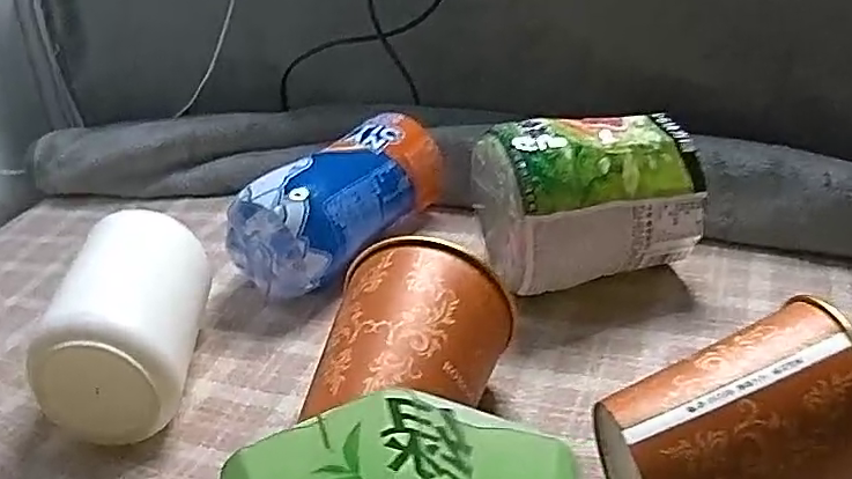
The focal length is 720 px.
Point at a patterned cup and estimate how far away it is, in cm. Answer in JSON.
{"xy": [423, 316], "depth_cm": 24.6}
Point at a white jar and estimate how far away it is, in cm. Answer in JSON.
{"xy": [116, 337], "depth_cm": 25.8}
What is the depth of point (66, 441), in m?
0.295
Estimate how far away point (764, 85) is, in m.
0.359
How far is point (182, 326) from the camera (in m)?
0.298
